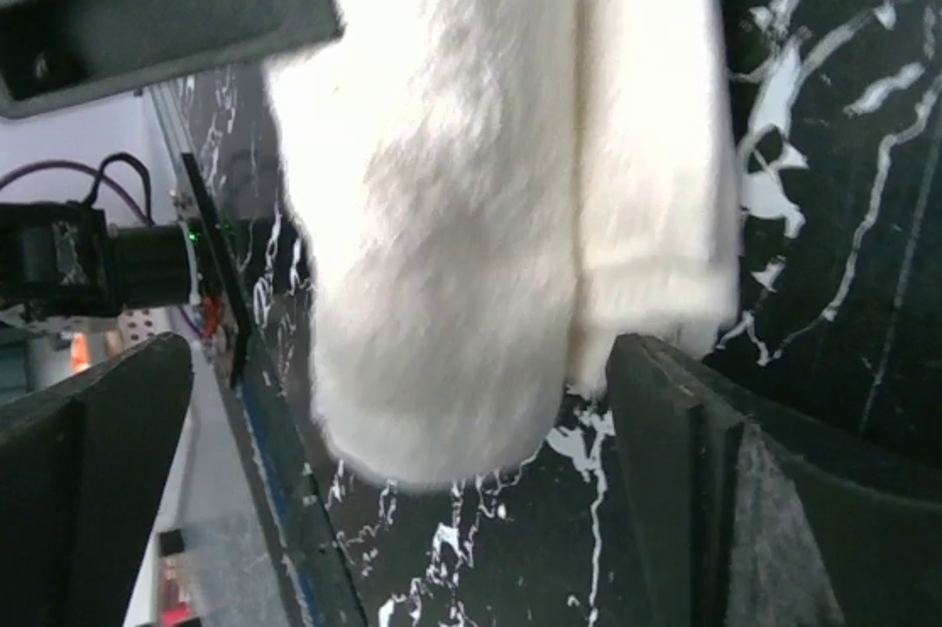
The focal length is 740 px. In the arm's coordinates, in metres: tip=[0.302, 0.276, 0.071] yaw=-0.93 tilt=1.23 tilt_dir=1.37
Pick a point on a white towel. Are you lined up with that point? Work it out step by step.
White towel: at (660, 212)
Going straight down, the gripper lands at: (398, 347)
Gap right in the picture ≈ 0.030 m
Gap up in the picture ≈ 0.028 m
Picture right, in the arm's axes = (cos(yaw), sin(yaw)) = (cos(-0.93), sin(-0.93)) = (0.598, -0.802)
Picture up, in the arm's axes = (-sin(yaw), cos(yaw)) = (0.802, 0.598)
Move = gap right * picture right + gap up * picture up = 0.030 * (0.598, -0.802) + 0.028 * (0.802, 0.598) = (0.040, -0.007) m
Goal = tip + move = (0.302, 0.276) + (0.040, -0.007) = (0.342, 0.269) m
Distance to move = sqrt(0.040^2 + (-0.007)^2) = 0.041 m
Lined up (within 0.02 m)? 0.041 >= 0.02, so no
